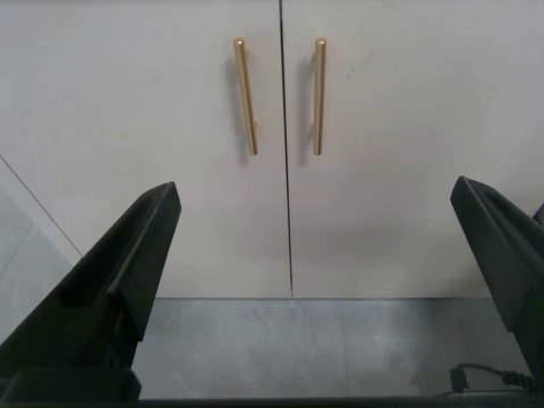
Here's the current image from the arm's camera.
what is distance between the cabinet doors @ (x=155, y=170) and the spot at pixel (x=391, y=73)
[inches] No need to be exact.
13
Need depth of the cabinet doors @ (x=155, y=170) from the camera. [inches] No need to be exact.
20
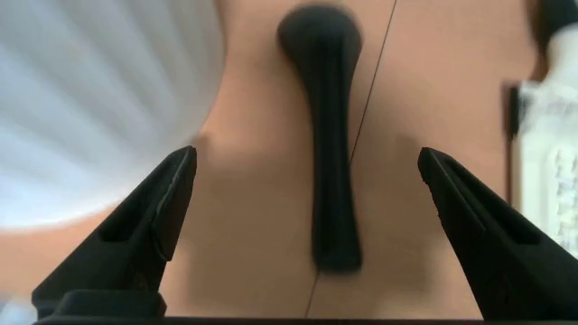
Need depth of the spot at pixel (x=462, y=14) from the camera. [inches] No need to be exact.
7
